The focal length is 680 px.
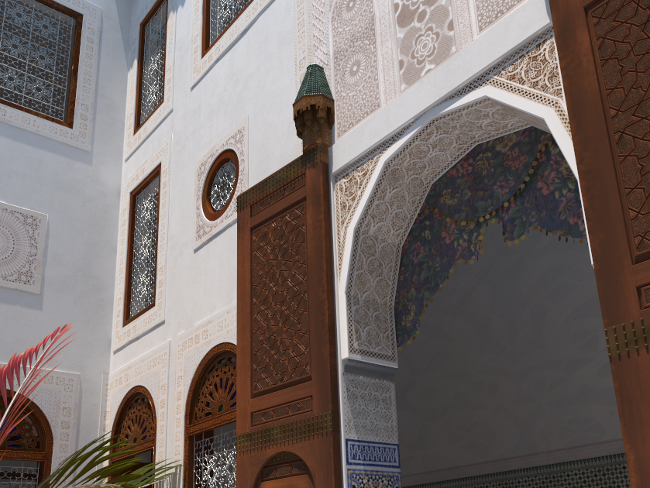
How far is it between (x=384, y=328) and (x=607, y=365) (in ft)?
6.97

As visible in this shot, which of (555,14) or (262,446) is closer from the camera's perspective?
(555,14)

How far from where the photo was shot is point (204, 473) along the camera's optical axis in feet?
10.4

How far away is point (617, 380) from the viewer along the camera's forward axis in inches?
62.6

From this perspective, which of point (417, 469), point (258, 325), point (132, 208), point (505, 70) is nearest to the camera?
point (505, 70)

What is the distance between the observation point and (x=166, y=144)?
14.5 feet

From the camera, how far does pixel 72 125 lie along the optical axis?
488 cm

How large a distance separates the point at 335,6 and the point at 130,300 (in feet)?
7.42

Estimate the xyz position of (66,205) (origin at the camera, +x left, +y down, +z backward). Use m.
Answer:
(1.70, -0.24, -4.61)

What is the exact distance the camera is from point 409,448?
5.22 metres

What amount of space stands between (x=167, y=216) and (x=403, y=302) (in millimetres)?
1912

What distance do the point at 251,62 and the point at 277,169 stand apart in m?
0.79

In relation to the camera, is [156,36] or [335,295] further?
[156,36]

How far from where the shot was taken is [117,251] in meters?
4.72

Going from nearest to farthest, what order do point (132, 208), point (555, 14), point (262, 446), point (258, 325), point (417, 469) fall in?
point (555, 14) < point (262, 446) < point (258, 325) < point (132, 208) < point (417, 469)

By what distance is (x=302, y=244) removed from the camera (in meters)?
2.81

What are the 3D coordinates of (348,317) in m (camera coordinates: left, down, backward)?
(-0.09, 0.28, -2.58)

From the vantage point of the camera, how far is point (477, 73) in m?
2.35

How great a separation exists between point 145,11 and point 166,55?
76cm

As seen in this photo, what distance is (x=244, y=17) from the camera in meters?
3.94

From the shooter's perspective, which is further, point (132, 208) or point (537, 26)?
point (132, 208)

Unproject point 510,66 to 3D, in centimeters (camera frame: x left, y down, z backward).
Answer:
(-59, -56, -225)

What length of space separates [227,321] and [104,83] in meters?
2.67
